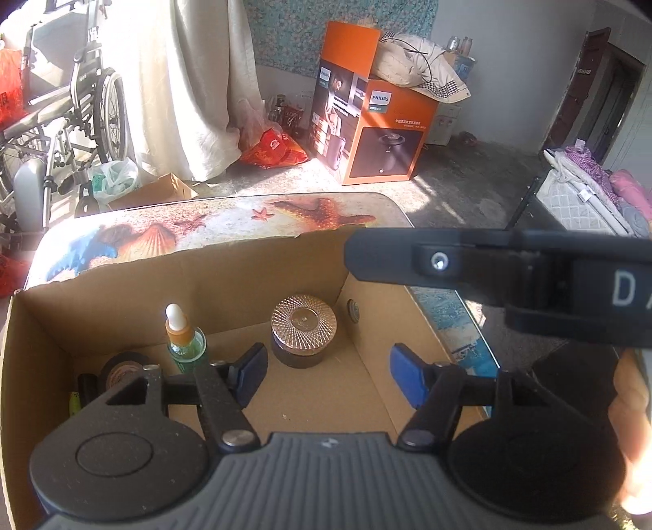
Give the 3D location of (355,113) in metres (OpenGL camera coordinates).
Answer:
(0.115, 0.700, -1.169)

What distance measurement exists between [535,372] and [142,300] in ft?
1.785

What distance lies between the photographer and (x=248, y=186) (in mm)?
1318

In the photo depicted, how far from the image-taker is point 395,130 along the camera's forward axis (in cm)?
127.0

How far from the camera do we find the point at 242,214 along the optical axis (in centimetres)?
41.3

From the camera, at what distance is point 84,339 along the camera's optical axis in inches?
8.73

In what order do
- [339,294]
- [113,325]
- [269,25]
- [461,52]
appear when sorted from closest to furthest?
[113,325] < [339,294] < [269,25] < [461,52]

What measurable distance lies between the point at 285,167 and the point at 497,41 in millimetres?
2086

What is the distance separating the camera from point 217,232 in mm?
383

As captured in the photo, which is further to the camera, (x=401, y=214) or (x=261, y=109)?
(x=261, y=109)

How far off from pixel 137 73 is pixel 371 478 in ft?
4.076

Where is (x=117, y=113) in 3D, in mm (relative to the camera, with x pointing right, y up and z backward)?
(-986, 765, -1019)

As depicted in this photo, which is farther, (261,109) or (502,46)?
(502,46)

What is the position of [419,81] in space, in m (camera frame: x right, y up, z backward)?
(0.391, 0.842, -1.073)

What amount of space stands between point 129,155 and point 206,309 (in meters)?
1.208

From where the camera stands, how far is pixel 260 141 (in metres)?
1.273

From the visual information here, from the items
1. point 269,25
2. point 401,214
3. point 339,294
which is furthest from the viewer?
point 269,25

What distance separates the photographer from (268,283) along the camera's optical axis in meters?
0.276

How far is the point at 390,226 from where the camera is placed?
46.1 centimetres

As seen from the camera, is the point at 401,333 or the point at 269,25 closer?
the point at 401,333

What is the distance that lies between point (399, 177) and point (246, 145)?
2.628 feet

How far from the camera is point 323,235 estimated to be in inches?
10.10

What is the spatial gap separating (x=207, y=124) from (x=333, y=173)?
0.677 m
